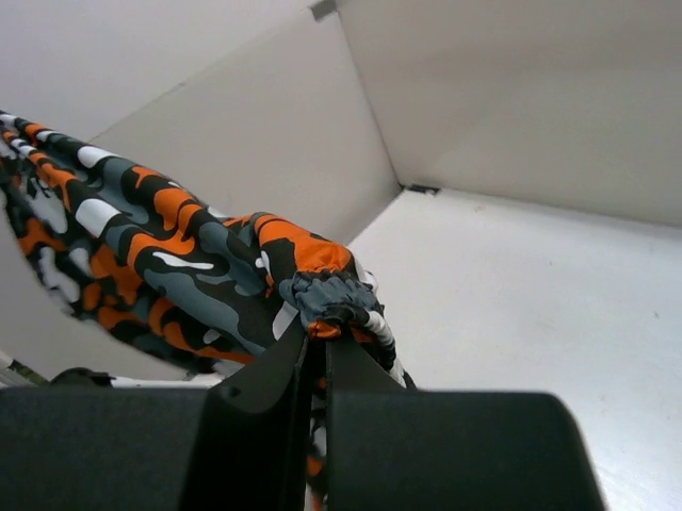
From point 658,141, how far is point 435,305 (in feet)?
1.600

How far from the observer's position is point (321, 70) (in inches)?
40.91

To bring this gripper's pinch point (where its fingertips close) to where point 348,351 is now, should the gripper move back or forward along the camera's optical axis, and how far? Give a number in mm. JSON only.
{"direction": "back", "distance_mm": 52}

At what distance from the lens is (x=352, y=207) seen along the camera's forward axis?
1232 mm

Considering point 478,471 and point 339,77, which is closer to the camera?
point 478,471

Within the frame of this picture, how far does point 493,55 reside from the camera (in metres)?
0.810

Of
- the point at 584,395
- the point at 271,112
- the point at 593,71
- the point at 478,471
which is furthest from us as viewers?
the point at 271,112

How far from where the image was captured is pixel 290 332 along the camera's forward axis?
0.365ft

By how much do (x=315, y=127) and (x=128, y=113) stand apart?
451 mm

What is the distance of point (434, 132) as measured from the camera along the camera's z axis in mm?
1068

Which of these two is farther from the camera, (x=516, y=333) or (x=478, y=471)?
(x=516, y=333)

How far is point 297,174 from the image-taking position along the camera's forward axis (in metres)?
1.084

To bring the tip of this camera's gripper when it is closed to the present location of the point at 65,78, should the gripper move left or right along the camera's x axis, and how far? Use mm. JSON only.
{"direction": "left", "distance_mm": 472}

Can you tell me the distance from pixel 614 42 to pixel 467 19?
0.265m

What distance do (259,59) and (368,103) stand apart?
1.140 feet

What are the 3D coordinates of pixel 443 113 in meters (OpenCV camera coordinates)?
(0.247, -0.358, 1.001)

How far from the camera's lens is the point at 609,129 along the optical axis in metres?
0.753

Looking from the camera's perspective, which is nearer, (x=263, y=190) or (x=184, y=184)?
(x=184, y=184)

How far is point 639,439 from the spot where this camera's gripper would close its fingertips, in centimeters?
62.8

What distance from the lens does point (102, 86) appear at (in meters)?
0.754

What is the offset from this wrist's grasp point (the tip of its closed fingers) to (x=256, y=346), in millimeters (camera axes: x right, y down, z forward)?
(-26, 15, 8)

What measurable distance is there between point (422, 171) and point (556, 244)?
46.3cm

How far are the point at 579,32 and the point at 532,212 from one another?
0.392m

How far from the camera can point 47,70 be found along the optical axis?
2.288 feet

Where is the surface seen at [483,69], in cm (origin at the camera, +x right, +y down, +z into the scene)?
(29.0, -39.3, 84.5)

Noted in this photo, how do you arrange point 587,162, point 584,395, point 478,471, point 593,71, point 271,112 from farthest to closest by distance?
point 271,112 → point 587,162 → point 593,71 → point 584,395 → point 478,471

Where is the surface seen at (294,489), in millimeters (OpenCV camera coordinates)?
(-8, 39, 72)
